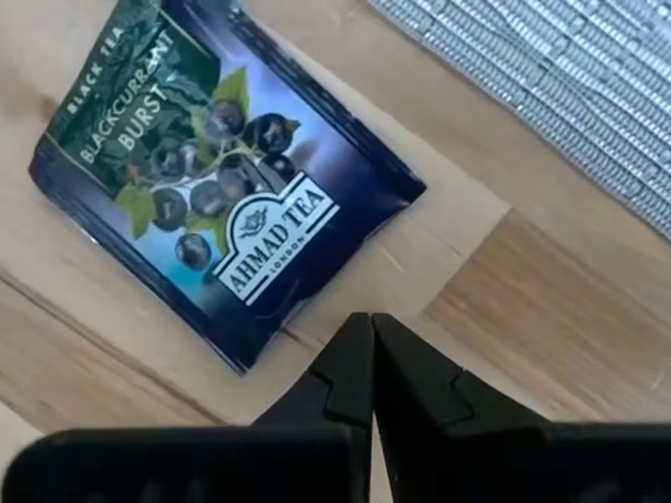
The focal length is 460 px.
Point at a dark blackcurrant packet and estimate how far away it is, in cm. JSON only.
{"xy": [208, 162], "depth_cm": 10.6}
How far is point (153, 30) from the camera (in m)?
0.10
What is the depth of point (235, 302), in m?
0.11
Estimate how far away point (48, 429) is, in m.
0.13
